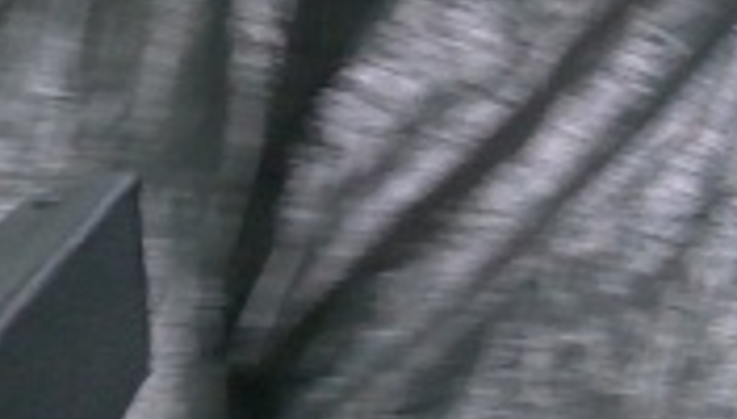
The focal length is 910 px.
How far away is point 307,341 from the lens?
0.474 feet

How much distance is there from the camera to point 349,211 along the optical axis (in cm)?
15.2

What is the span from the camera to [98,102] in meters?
0.170

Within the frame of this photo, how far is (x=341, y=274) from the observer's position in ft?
0.485

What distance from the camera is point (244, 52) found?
0.169 metres

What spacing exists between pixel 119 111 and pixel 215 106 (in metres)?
0.019

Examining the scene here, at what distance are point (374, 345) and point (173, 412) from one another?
0.032 meters

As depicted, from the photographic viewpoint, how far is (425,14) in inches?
6.57

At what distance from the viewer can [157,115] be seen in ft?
0.548

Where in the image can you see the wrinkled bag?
(609, 73)

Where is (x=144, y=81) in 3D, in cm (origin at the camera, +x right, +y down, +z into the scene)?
(-4.2, -2.4, 17.1)

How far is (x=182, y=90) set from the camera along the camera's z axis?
6.63 inches

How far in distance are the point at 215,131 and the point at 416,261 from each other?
4.4cm

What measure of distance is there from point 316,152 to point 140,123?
0.112 feet

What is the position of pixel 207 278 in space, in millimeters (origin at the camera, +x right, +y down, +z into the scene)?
(-26, 11, 150)
